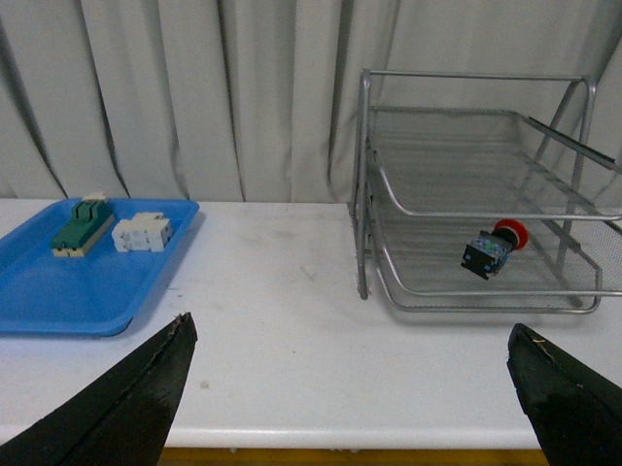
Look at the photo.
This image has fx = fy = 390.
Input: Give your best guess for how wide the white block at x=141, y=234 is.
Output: about 0.087m
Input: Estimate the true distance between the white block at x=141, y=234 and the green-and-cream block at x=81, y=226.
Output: about 0.107m
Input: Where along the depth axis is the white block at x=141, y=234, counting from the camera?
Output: about 0.588m
